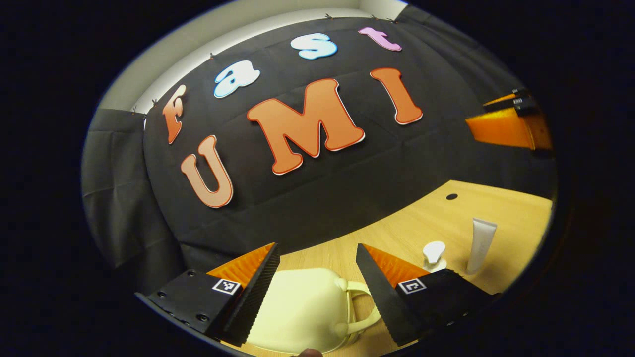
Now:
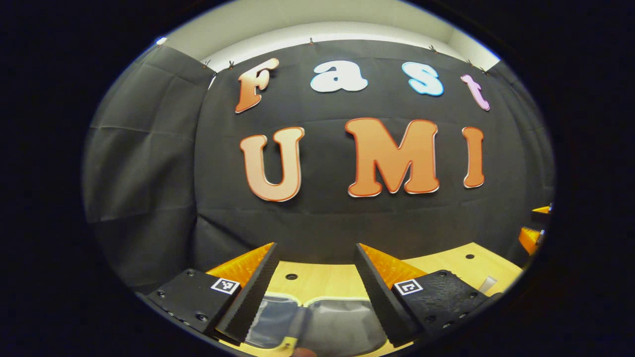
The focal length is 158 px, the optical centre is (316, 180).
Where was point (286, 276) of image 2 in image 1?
hidden
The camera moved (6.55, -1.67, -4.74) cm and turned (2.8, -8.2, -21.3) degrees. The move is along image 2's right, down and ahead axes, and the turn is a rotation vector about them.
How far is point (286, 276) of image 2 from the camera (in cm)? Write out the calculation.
Match in image 1: hidden, so can't triangulate
Depth ≈ 58.3 cm
